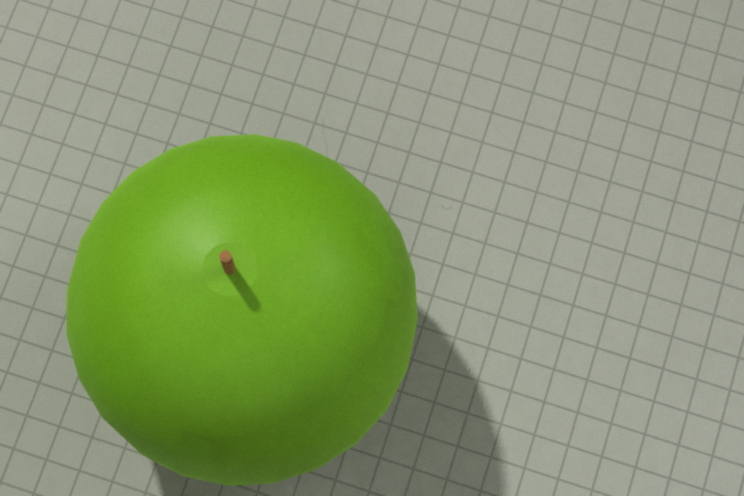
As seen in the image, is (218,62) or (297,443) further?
(218,62)

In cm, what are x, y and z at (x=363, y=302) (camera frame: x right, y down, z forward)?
(-0.2, 1.2, 31.9)

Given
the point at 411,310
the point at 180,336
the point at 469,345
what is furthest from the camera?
the point at 469,345

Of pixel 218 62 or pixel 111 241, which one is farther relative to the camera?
pixel 218 62

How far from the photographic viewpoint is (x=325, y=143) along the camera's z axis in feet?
1.30

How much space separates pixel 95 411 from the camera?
0.38 metres

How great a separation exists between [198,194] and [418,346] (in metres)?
0.09

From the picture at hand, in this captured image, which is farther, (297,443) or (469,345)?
(469,345)

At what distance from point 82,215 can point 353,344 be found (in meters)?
0.11

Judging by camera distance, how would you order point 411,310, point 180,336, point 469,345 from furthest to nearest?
point 469,345 > point 411,310 > point 180,336

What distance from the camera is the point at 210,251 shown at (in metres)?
0.31

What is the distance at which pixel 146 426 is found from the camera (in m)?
0.32

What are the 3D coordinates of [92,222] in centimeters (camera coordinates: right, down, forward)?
(-6.2, -0.6, 33.6)

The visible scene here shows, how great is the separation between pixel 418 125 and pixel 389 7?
3.5 centimetres

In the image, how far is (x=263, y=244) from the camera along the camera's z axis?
0.31m

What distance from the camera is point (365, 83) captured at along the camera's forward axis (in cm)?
40.1

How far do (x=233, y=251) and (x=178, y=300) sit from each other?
15mm

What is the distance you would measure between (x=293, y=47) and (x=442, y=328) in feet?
0.28

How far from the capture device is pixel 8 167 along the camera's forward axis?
15.54 inches

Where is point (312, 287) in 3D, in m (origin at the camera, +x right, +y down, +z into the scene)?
(-0.012, 0.008, 0.313)

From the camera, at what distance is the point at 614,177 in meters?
0.40

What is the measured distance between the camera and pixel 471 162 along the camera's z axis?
1.298ft

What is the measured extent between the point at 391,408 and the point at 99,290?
0.09 m
